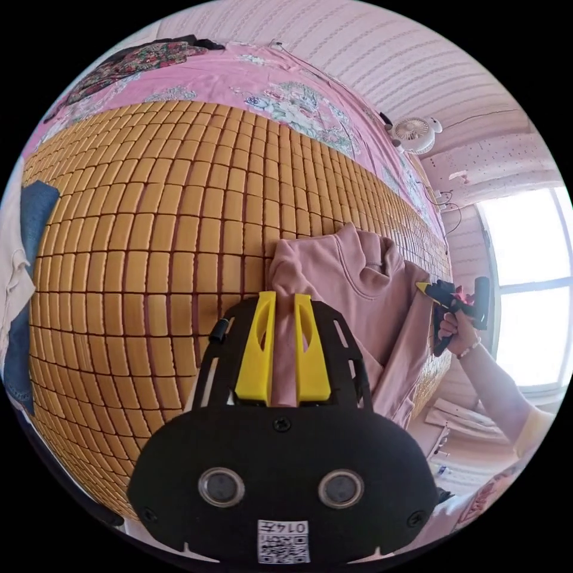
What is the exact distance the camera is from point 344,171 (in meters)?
0.318

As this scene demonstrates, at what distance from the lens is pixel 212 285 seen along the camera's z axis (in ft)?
0.557

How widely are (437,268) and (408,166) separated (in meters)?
0.615

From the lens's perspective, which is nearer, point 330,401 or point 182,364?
point 330,401

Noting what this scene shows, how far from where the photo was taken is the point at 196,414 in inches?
1.77

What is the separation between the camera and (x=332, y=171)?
29.7cm

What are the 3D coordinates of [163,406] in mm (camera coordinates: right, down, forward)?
(-139, 127, 127)

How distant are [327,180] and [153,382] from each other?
41.7 cm

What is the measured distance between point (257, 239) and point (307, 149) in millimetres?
248

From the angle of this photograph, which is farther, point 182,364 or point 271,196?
point 271,196

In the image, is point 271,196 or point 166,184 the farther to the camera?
point 271,196

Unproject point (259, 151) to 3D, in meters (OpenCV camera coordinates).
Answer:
(-0.048, -0.228, 0.215)

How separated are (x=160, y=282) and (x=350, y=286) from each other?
0.839 feet

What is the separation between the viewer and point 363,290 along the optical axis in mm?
274

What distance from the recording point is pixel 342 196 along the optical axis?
11.85 inches

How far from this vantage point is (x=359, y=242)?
0.264 meters

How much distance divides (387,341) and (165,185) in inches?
18.42

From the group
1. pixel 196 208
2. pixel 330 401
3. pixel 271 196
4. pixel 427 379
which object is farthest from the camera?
pixel 427 379

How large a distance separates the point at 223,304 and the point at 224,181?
16.0 cm

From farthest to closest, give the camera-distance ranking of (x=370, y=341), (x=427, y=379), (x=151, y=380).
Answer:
(x=427, y=379) > (x=370, y=341) > (x=151, y=380)

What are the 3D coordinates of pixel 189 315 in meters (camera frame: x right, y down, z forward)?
(-0.104, 0.025, 0.156)

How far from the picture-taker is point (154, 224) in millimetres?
140

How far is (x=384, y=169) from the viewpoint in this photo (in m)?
0.444
